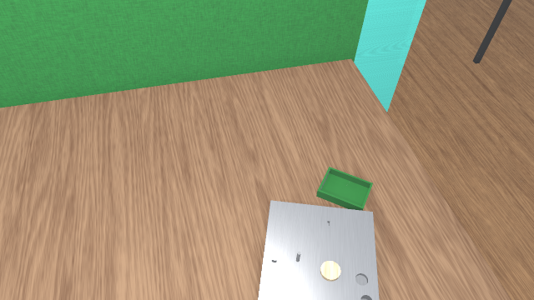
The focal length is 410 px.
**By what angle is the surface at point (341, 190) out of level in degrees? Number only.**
0

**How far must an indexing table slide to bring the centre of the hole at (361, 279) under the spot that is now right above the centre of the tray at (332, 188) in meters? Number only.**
0.226

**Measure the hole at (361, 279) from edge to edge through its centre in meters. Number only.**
0.024

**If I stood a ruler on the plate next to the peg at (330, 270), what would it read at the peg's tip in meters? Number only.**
0.008

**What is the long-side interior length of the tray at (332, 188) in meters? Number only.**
0.098

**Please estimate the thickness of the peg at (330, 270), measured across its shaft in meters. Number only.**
0.038

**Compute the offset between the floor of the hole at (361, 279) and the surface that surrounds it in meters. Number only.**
0.007

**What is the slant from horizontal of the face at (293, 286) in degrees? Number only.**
0

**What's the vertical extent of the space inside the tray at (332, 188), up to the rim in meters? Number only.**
0.018

